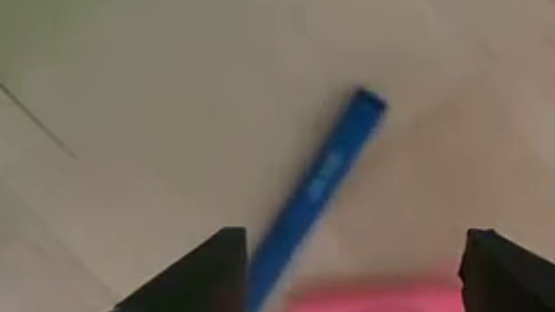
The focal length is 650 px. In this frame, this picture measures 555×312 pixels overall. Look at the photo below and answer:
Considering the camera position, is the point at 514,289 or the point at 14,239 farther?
the point at 14,239

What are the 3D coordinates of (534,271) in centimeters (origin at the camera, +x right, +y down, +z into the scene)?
(3.5, 1.6, 8.6)

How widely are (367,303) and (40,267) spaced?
0.074m

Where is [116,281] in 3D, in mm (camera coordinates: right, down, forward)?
(-36, 28, 146)

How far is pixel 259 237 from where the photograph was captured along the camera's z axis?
14.5 centimetres

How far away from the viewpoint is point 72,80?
0.134 metres

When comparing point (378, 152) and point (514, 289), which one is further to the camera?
point (378, 152)

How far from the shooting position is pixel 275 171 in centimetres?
14.1

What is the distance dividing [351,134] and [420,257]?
0.114ft

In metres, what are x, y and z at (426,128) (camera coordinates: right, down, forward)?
(0.033, -0.006, 0.140)

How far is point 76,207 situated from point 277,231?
0.044m

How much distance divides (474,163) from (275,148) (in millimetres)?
45

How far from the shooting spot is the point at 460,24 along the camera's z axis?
0.441 ft

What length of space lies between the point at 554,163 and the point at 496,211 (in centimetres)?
1.7

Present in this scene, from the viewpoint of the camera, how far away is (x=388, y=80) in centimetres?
13.7

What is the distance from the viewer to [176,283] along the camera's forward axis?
0.083m

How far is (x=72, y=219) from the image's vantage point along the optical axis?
14.2cm

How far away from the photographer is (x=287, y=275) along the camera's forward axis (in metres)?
0.148

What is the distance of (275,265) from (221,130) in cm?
3.2

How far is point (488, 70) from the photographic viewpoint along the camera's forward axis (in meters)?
0.137
